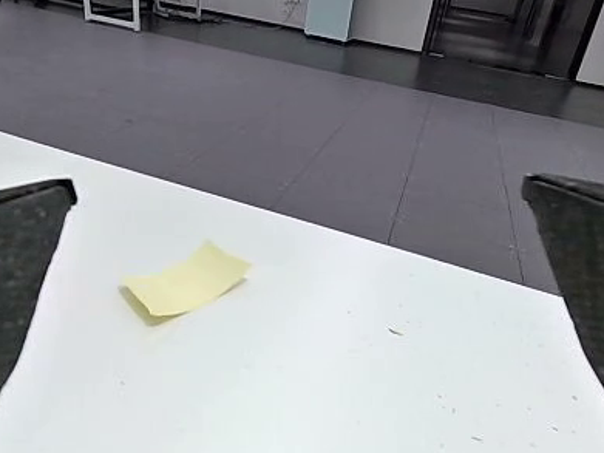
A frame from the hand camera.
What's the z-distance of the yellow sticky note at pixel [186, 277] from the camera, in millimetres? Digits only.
362
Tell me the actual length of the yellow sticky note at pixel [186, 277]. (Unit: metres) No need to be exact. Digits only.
0.09
